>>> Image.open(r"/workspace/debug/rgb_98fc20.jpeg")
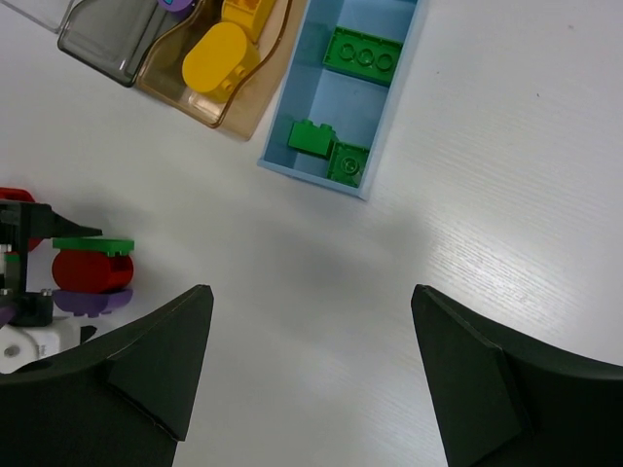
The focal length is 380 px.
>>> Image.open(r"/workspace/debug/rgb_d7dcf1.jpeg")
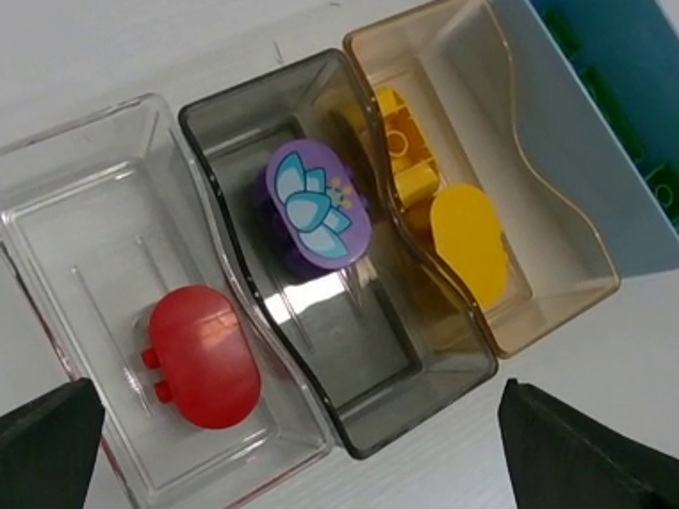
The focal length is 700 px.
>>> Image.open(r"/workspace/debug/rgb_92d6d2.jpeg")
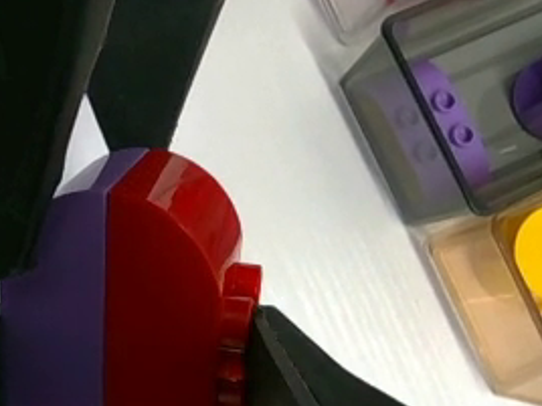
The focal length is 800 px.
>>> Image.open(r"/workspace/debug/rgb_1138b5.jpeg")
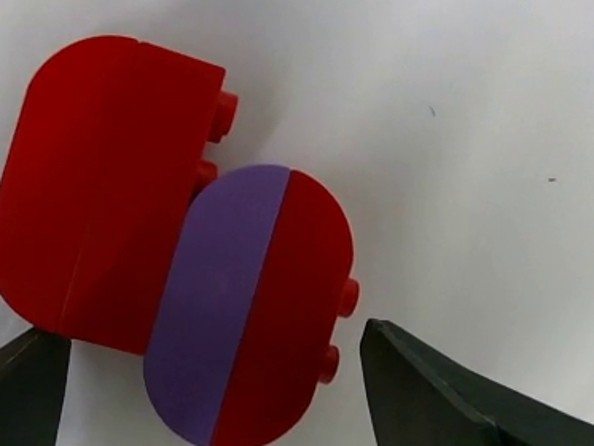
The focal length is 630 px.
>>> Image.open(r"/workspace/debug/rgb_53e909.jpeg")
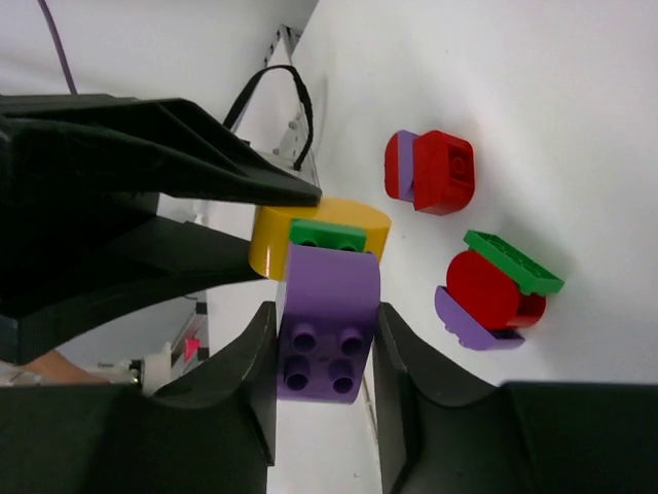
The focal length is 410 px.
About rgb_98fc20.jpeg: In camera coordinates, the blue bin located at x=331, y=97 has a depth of 32 centimetres.
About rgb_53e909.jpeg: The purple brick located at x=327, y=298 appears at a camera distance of 13 centimetres.
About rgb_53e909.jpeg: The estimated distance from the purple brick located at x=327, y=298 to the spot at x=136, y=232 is 11 centimetres.
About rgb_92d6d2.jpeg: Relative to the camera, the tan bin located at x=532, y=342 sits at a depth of 30 centimetres.
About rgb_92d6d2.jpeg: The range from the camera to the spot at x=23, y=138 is 11 centimetres.
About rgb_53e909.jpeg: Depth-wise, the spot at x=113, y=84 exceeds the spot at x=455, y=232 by 45 centimetres.
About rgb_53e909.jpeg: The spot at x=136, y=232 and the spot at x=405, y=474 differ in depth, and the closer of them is the spot at x=405, y=474.
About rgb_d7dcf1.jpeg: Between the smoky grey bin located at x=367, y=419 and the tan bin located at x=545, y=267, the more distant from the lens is the tan bin.
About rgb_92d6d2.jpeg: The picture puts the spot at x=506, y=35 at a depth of 38 centimetres.
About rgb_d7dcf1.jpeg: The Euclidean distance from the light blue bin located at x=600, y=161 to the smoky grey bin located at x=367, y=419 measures 18 centimetres.
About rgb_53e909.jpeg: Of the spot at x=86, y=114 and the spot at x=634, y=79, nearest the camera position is the spot at x=86, y=114.
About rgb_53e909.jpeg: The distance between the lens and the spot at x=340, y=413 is 44 centimetres.
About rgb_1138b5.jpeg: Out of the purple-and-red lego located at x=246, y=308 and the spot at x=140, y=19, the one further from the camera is the spot at x=140, y=19.
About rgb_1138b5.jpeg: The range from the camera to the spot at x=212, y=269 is 13 centimetres.
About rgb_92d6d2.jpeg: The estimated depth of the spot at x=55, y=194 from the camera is 12 centimetres.
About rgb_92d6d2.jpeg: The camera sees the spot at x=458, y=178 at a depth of 30 centimetres.
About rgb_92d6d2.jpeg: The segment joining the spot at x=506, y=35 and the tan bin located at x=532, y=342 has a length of 15 centimetres.
